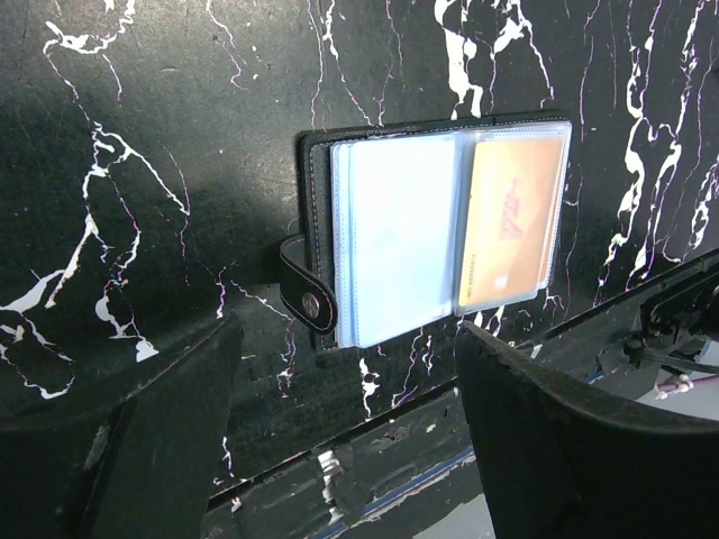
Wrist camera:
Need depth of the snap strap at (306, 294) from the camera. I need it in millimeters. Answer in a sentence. The depth of the snap strap at (306, 294) is 161 mm.
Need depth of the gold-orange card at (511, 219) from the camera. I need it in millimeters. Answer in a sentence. The depth of the gold-orange card at (511, 219) is 229 mm.
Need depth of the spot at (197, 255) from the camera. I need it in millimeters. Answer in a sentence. The depth of the spot at (197, 255) is 172 mm.
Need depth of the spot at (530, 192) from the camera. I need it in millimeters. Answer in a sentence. The depth of the spot at (530, 192) is 229 mm.
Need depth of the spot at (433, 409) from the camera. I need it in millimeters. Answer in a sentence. The depth of the spot at (433, 409) is 282 mm.
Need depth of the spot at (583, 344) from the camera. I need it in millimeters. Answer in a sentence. The depth of the spot at (583, 344) is 346 mm.
